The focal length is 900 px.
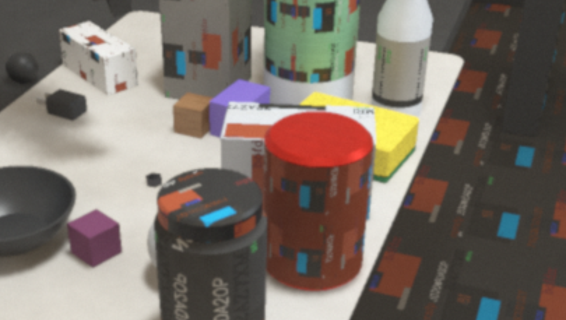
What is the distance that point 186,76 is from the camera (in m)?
0.884

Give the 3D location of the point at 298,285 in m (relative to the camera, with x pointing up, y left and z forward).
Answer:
(-0.089, -0.011, 0.639)

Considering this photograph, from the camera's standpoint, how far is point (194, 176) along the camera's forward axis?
0.562m

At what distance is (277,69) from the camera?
0.850m

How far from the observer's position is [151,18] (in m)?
1.082

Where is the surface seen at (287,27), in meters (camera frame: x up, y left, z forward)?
(0.119, -0.003, 0.823)

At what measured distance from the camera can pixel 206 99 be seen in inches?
32.92

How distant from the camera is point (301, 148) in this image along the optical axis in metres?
0.598

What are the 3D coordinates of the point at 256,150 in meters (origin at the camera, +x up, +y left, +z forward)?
(0.007, 0.021, 0.695)

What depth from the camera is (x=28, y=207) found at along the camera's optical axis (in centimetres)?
71.6

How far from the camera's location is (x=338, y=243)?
24.49 inches

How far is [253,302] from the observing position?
56.2 centimetres

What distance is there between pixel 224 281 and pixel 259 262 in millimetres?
27
